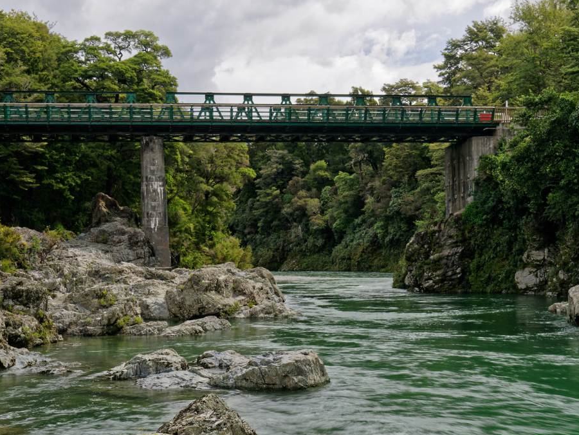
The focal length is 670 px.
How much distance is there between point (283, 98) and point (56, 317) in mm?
24073

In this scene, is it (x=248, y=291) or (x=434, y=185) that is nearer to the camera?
(x=248, y=291)

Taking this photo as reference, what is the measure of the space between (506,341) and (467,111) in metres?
27.4

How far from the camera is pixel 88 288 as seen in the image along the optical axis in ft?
72.7

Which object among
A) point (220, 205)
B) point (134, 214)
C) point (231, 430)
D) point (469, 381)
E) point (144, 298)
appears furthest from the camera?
point (220, 205)

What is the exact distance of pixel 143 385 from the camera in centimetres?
1106

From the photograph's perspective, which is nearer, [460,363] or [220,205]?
[460,363]

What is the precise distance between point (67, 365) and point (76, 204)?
122 ft

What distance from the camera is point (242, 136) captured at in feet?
139

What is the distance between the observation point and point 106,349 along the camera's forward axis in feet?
52.4

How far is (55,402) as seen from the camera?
32.9 ft

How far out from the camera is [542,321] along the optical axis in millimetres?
21184

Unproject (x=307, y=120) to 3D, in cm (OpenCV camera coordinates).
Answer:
(106, -583, 4060)

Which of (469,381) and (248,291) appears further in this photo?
(248,291)

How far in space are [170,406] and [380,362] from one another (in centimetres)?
560

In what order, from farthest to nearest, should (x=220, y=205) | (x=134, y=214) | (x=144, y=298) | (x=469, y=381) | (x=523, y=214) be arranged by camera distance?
1. (x=220, y=205)
2. (x=134, y=214)
3. (x=523, y=214)
4. (x=144, y=298)
5. (x=469, y=381)

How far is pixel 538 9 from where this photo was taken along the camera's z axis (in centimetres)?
5664

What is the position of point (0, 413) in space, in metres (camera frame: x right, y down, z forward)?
(-4.04, 2.74, 9.29)

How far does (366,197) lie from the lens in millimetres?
79055

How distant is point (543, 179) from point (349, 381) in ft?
81.0

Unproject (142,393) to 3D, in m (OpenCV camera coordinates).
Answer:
(-2.34, 2.79, 10.56)

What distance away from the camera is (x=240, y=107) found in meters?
39.7

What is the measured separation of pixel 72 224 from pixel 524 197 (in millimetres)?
30808
